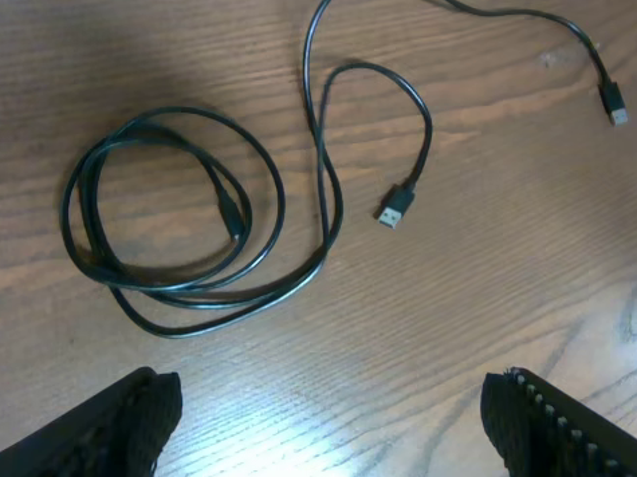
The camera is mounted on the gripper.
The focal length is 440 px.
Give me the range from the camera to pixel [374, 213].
Roughly 12.5 in from the viewpoint.

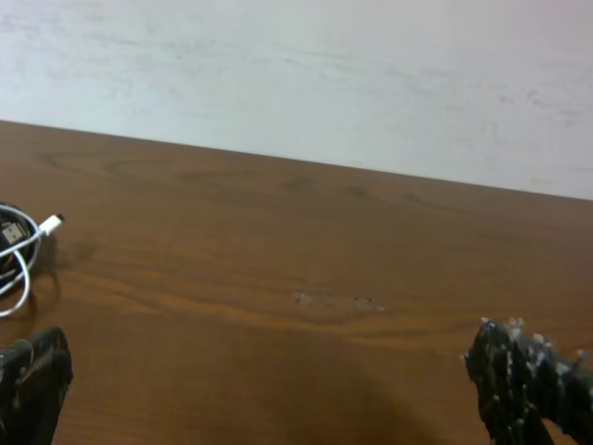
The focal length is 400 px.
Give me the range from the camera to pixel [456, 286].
Roughly 16.2 in from the viewpoint.

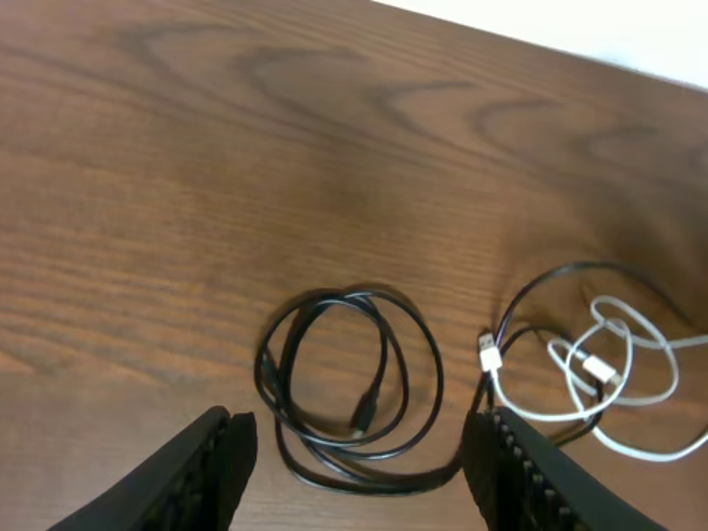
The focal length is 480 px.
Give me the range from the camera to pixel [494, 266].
Roughly 15.3 in from the viewpoint.

